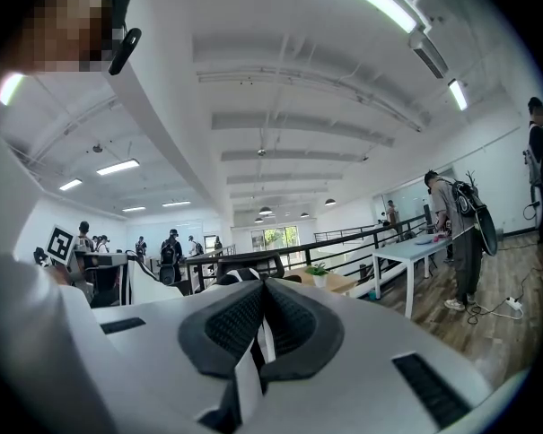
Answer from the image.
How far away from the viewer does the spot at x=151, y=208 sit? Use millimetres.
approximately 4901 millimetres
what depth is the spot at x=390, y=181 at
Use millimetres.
approximately 3953 millimetres
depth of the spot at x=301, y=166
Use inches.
approximately 195.2 inches
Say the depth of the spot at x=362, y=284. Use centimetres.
approximately 201.7 centimetres
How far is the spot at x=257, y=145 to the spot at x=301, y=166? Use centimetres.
approximately 211.0 centimetres
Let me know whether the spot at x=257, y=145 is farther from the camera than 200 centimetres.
yes
